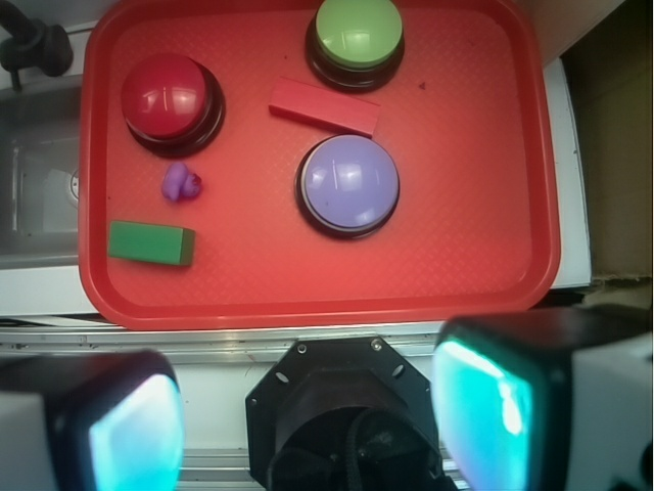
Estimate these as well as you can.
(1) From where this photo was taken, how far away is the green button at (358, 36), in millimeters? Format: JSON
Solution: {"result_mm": 258}
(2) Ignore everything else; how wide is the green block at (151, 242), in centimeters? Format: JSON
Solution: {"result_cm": 2.9}
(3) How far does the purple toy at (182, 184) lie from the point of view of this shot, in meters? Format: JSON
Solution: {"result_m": 0.269}
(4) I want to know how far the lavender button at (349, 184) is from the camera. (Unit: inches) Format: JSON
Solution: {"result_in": 10.3}
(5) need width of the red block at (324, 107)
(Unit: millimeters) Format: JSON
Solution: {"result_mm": 30}
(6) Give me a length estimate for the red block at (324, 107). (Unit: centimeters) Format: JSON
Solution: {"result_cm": 9.0}
